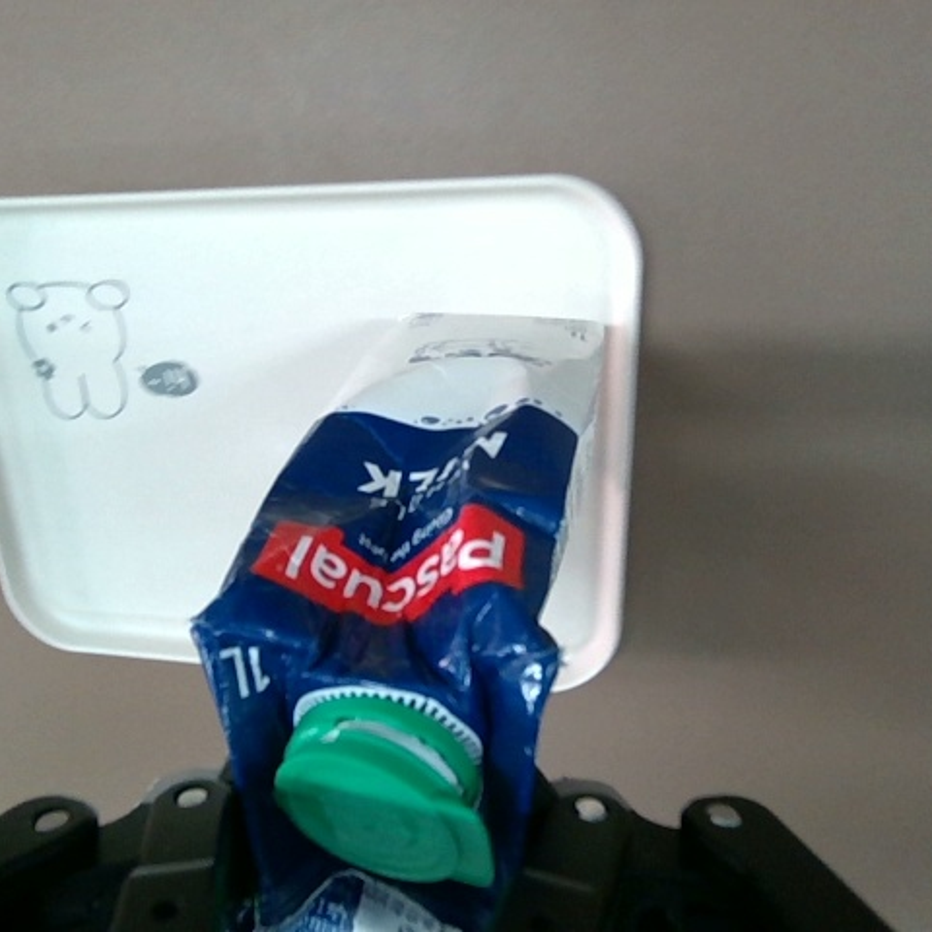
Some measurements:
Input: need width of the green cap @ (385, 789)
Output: That'd be about 0.031 meters.
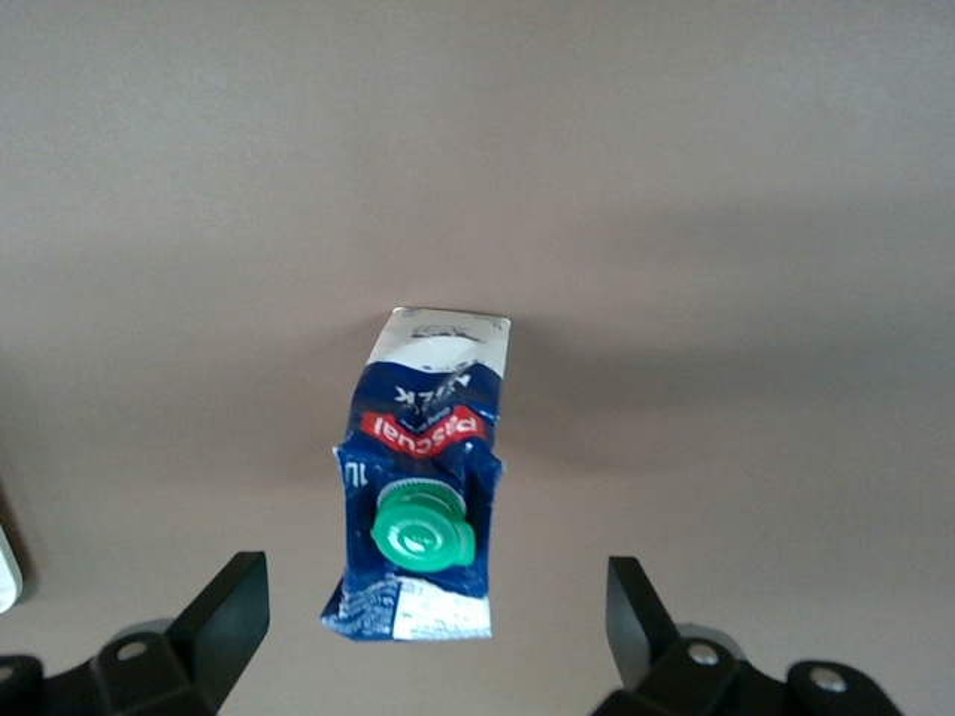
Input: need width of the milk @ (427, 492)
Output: That'd be about 0.054 meters.
